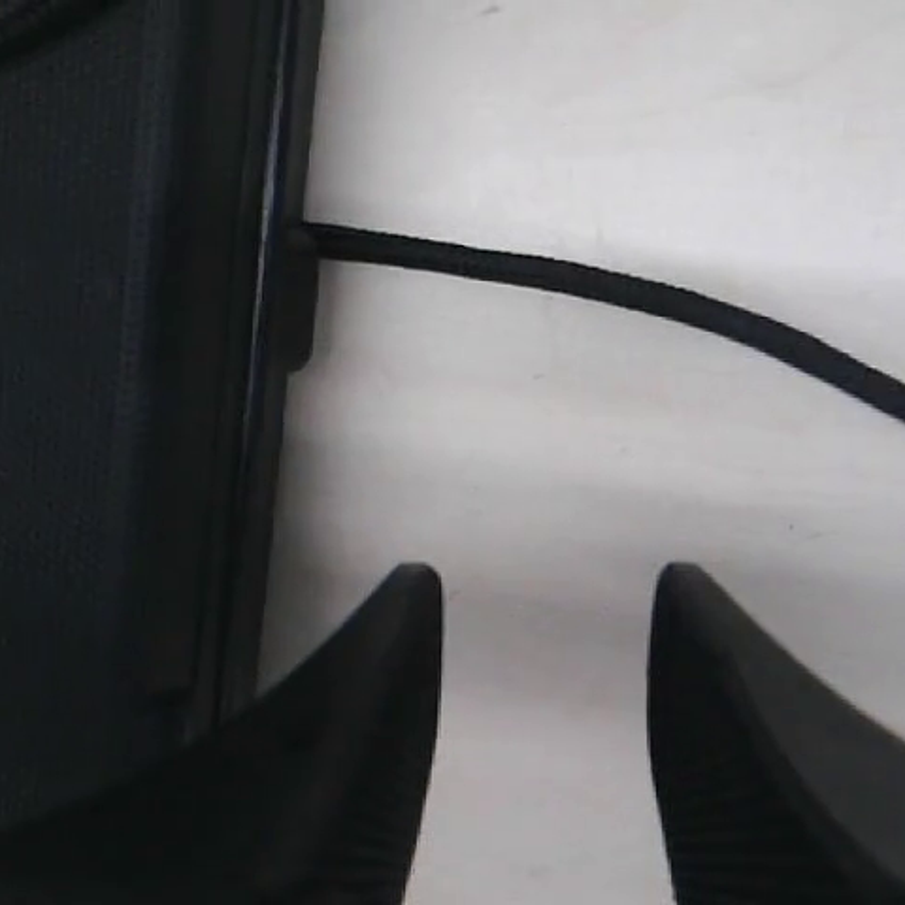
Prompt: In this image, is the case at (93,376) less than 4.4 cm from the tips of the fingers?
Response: No

